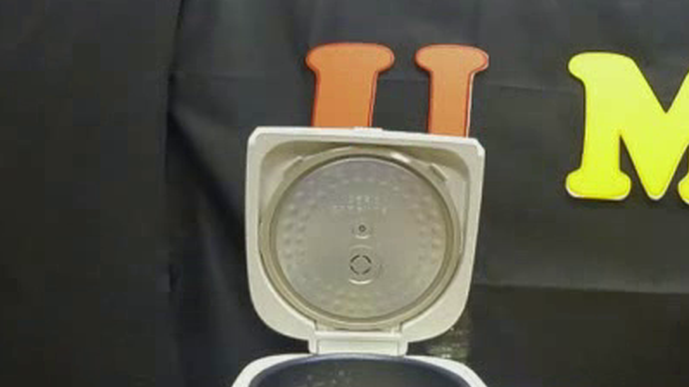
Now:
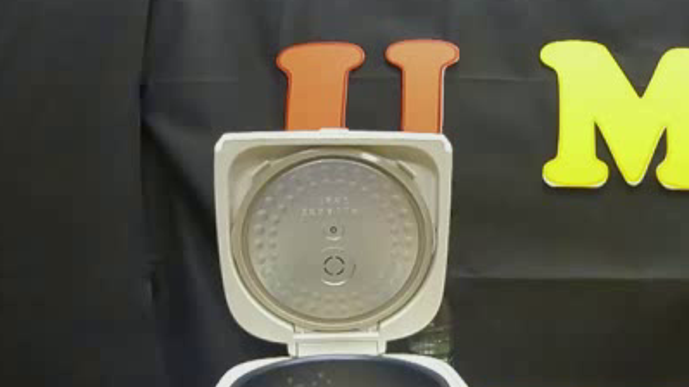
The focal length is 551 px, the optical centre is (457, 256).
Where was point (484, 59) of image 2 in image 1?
[512, 67]
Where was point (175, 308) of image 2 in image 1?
[191, 303]
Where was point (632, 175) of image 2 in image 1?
[655, 189]
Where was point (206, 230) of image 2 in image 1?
[230, 225]
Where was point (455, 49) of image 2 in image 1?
[484, 55]
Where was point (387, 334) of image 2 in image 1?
[409, 335]
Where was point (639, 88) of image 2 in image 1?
[665, 103]
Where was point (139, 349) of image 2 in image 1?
[152, 343]
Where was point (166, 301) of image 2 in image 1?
[182, 296]
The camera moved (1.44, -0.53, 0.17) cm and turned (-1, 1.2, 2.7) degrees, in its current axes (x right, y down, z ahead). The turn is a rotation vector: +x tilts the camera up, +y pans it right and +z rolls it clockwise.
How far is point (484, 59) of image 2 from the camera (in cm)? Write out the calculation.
In image 1: (512, 67)
Lens distortion: too large to triangulate
Depth ≈ 87.4 cm
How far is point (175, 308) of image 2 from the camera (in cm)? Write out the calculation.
In image 1: (191, 303)
Lens distortion: too large to triangulate
Depth ≈ 90.7 cm
